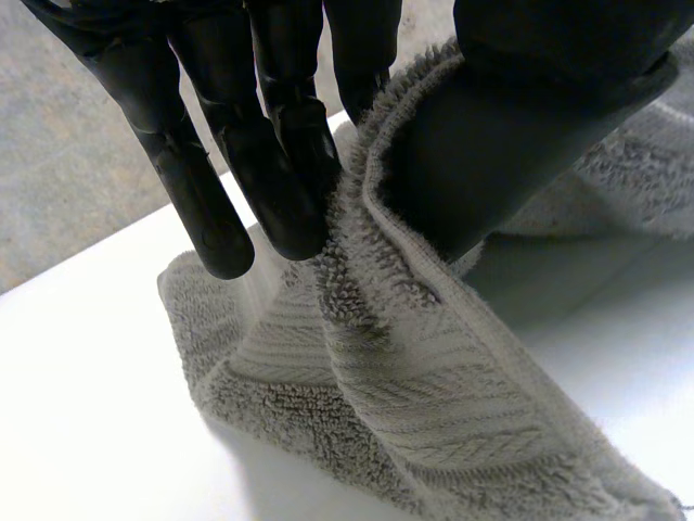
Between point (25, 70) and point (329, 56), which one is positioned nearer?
point (25, 70)

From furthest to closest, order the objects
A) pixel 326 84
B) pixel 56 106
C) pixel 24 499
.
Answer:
pixel 326 84
pixel 56 106
pixel 24 499

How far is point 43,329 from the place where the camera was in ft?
1.444

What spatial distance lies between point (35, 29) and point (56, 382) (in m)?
0.409

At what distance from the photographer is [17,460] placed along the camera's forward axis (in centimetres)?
27.8

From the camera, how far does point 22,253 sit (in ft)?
1.832

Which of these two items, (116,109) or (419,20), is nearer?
(116,109)

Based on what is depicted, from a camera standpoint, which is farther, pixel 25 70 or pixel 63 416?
pixel 25 70

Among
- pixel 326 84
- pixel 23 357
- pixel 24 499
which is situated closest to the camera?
pixel 24 499

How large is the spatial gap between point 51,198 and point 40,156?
0.053 metres

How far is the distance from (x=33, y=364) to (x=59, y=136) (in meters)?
0.299

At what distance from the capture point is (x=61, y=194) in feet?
1.819

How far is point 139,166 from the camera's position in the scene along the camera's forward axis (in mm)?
584

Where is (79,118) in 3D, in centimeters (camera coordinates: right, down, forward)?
(-34.0, -18.4, 53.4)

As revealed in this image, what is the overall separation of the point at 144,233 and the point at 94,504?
0.393 m

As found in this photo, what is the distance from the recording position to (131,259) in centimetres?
50.4

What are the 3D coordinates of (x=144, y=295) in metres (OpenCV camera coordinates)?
(-0.203, 0.032, 0.423)

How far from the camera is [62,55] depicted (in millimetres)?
504

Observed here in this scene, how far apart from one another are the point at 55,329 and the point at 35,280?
0.584ft

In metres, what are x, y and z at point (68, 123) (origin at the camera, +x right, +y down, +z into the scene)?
(-0.351, -0.177, 0.530)

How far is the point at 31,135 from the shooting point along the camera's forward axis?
1.700ft

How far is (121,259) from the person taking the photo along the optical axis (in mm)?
514

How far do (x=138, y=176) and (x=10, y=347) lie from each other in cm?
26.5
